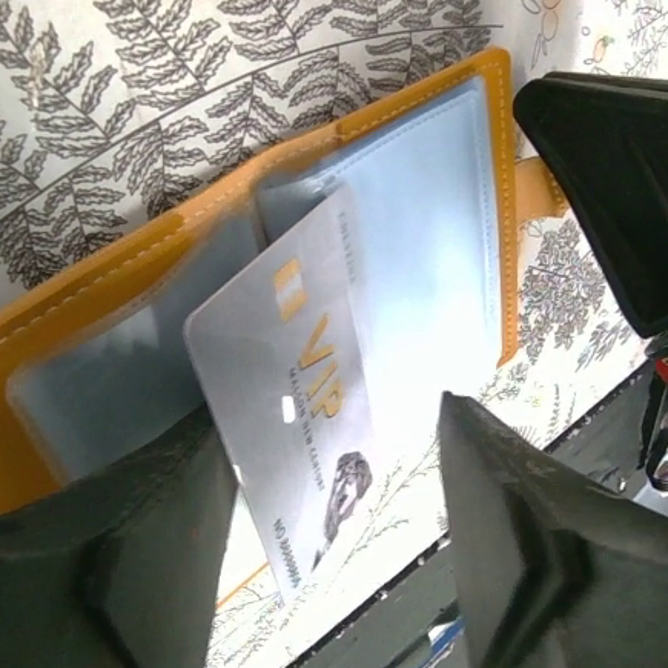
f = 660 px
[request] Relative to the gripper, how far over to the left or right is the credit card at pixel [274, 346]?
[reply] 1.4 cm left.
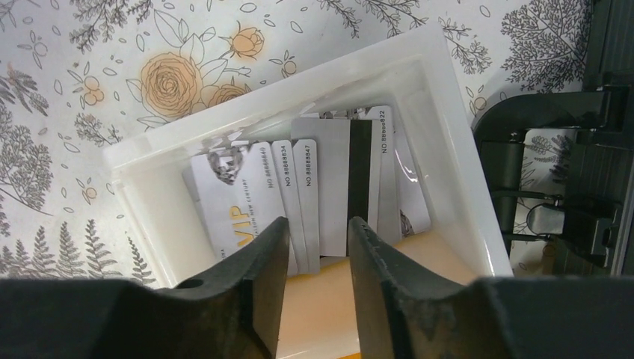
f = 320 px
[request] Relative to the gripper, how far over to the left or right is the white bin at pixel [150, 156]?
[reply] 6.8 cm left.
